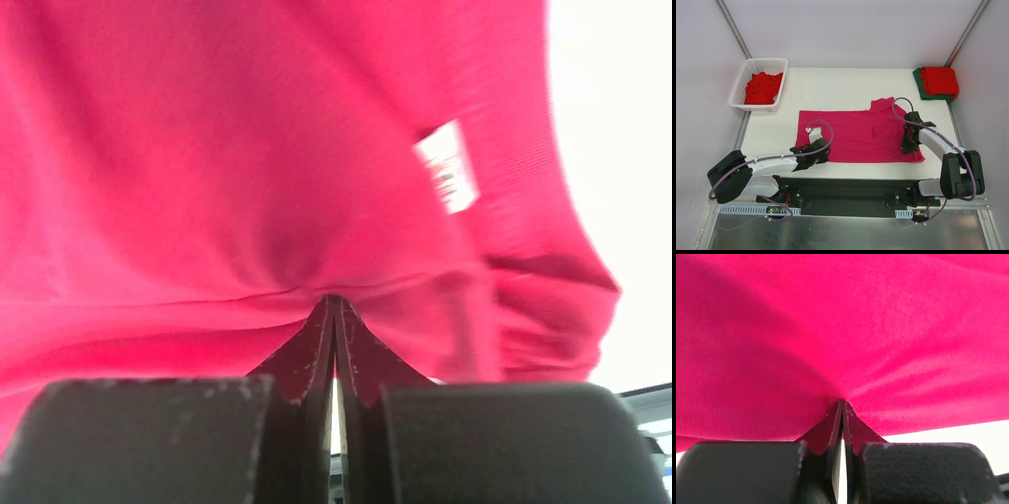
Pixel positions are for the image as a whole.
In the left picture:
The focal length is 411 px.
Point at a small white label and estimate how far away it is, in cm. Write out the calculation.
Pixel: (449, 166)
Endpoints: (433, 177), (467, 160)
Span in the image = √((467 - 433)² + (177 - 160)²) = 38 px
Actual span ≈ 1.2 cm
Depth = focal length · actual span / span in the image = 411 · 1.2 / 38 = 13.0 cm
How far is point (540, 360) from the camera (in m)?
0.174
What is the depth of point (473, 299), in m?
0.149
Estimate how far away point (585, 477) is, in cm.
2.9
